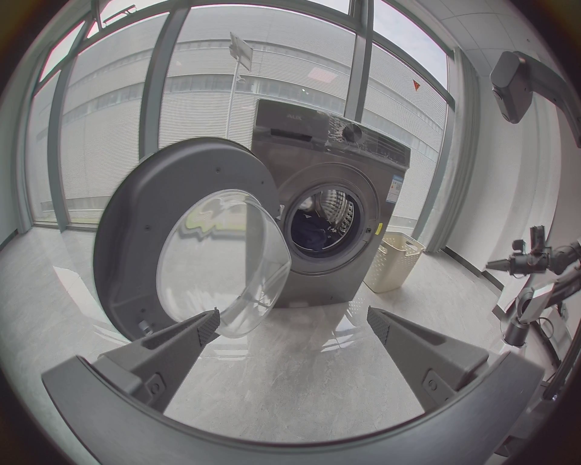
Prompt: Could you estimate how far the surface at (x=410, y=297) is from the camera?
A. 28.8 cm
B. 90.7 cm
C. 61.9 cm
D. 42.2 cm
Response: B.

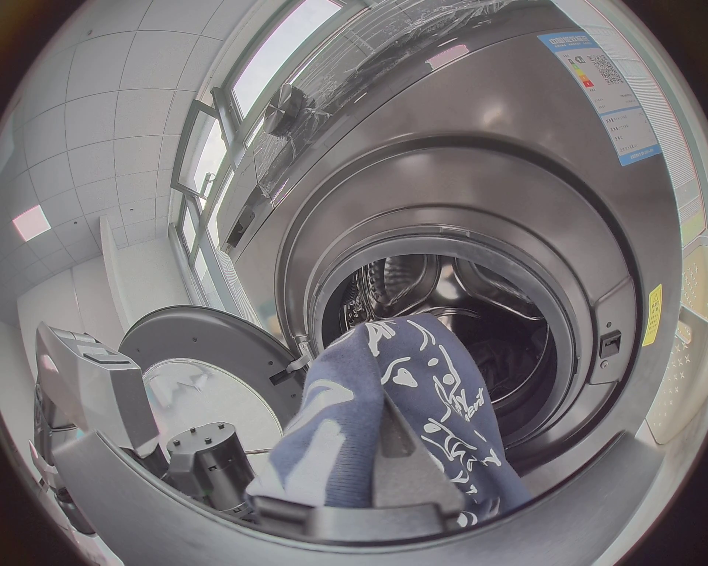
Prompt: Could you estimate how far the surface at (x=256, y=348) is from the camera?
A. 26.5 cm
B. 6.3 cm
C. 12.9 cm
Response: A.

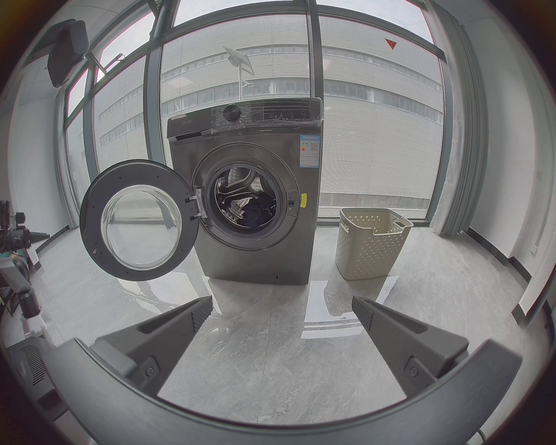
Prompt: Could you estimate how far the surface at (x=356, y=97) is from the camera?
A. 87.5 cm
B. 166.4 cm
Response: A.

